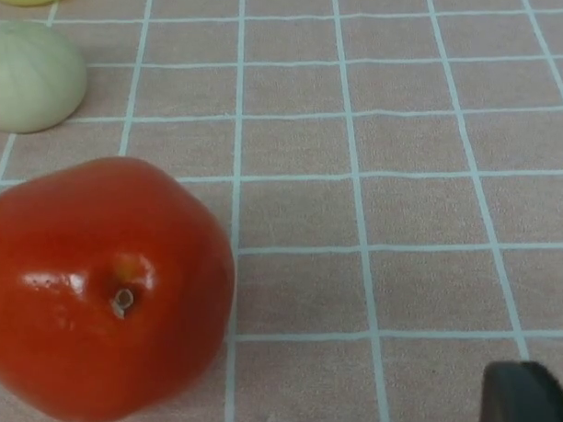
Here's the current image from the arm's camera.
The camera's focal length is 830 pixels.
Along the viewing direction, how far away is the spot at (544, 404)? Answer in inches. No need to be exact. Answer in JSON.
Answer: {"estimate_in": 4}
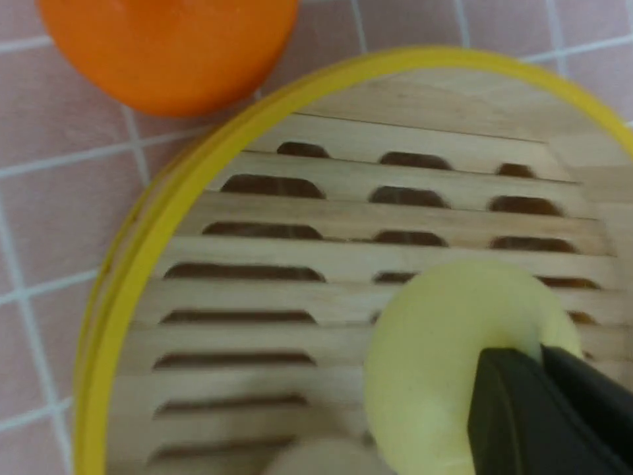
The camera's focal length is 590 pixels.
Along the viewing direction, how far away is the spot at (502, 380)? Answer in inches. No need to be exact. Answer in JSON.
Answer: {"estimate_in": 4}
